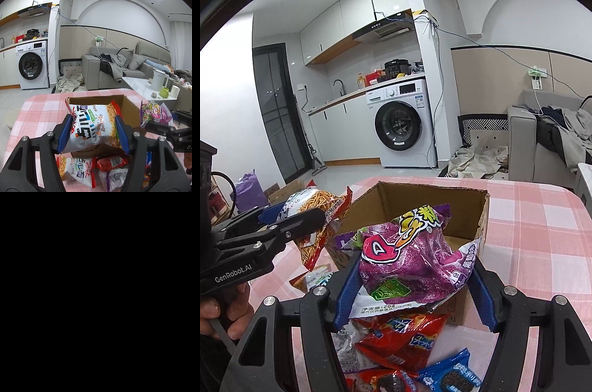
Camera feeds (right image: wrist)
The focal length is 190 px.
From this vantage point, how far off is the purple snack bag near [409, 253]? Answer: Around 10.1 cm.
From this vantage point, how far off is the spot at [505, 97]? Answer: Around 156.8 cm.
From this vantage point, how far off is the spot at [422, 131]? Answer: Around 174.2 cm.
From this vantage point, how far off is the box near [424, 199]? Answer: Around 32.5 cm.
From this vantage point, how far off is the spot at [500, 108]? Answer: Around 166.2 cm.
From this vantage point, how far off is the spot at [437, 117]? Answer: Around 161.3 cm.
